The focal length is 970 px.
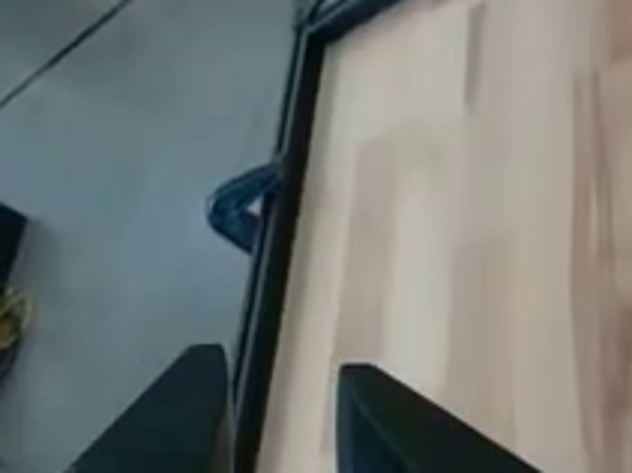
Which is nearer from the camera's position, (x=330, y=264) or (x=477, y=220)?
(x=477, y=220)

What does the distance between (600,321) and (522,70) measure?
0.600ft

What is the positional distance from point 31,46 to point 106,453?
493.0cm

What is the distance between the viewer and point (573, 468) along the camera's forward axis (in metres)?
0.437

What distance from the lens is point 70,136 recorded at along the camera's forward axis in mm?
3741

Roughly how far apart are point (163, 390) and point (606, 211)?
0.426m

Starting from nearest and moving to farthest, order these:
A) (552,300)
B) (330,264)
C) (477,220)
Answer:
(552,300) < (477,220) < (330,264)

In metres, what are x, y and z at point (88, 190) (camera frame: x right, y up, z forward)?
(-0.815, 0.166, 3.385)

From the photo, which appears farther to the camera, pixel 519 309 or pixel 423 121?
pixel 423 121

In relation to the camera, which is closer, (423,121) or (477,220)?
(477,220)

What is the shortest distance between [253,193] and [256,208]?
0.038 feet

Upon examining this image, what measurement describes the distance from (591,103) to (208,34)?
9.241 ft

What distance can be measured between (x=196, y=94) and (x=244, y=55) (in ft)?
0.739

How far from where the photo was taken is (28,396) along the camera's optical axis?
9.778 feet

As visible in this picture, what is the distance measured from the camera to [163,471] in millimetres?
75

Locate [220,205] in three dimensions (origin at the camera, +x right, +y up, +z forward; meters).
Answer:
(-0.072, 0.023, 0.704)

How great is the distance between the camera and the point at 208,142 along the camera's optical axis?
9.445 ft

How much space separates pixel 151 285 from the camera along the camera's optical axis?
9.013ft

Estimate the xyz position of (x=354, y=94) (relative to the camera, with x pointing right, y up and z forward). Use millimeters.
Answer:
(25, 101, 701)

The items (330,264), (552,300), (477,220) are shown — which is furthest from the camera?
(330,264)

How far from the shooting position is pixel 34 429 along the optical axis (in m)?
2.840

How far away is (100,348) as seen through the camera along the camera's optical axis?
2.775 meters

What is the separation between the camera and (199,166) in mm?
2857
